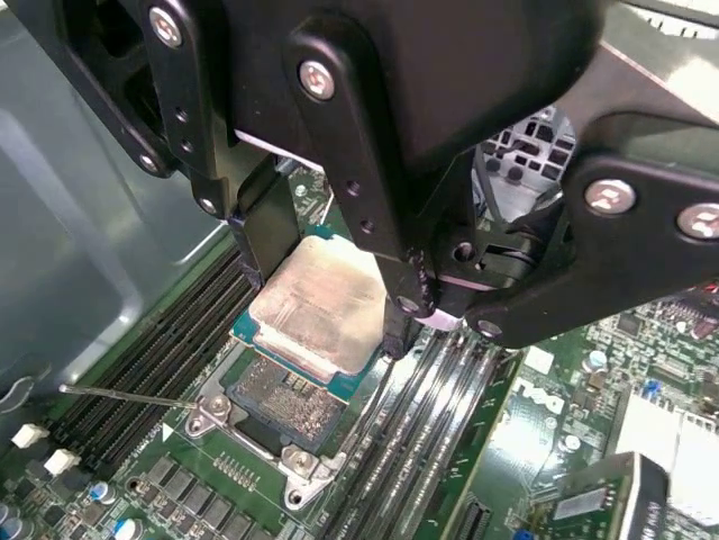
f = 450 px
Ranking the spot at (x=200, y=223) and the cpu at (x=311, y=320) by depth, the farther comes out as the spot at (x=200, y=223).
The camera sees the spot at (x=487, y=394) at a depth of 20.1 cm.
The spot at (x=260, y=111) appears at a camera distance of 8.4 cm.
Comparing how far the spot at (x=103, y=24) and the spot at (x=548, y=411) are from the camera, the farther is the spot at (x=548, y=411).
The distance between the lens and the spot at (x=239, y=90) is 8.1 cm.
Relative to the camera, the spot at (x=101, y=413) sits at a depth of 20.0 cm.
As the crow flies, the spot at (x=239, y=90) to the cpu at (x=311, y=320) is 7.6 cm.
